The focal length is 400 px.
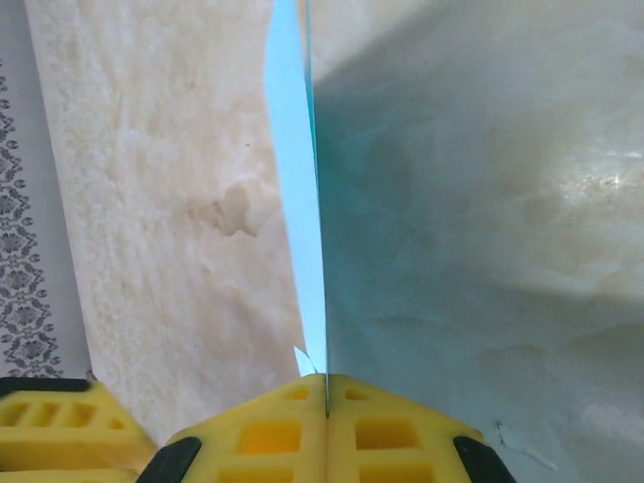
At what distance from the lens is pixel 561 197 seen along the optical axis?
9.4 centimetres

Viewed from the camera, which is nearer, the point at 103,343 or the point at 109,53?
the point at 109,53

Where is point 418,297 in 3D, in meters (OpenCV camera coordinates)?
(0.032, 0.017, 0.130)

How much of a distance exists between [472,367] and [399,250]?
1.68 inches

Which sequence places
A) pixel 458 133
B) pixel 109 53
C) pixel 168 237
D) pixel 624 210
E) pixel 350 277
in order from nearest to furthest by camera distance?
pixel 624 210
pixel 458 133
pixel 350 277
pixel 168 237
pixel 109 53

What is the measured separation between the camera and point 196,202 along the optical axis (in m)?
0.243

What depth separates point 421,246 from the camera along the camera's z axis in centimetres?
12.6

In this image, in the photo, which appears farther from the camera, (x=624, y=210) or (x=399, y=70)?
(x=399, y=70)

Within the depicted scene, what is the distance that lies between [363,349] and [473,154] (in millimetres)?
84

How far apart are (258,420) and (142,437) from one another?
3.44 inches

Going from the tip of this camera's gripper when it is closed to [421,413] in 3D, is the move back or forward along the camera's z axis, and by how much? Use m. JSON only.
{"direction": "back", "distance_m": 0.022}

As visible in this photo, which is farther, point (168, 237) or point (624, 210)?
point (168, 237)

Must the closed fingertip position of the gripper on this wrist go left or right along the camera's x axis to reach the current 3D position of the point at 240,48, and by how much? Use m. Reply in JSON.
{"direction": "left", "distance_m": 0.038}

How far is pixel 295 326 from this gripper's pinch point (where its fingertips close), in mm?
94

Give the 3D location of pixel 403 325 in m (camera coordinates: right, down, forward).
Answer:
(0.028, 0.028, 0.137)

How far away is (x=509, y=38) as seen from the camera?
96 mm

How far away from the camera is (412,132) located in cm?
12.1

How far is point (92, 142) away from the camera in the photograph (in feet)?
1.320

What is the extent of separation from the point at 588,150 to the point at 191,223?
21.9 centimetres

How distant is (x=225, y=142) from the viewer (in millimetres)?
205

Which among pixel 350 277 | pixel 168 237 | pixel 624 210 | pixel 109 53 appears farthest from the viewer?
pixel 109 53

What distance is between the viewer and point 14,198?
0.599m

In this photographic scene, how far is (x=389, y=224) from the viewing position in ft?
0.439

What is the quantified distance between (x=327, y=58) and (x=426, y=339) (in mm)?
104

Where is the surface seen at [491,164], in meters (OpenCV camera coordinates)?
(0.045, -0.022, 0.105)

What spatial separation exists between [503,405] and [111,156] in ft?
1.226

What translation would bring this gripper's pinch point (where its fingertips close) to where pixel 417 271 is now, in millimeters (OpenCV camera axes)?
(30, -27, 35)
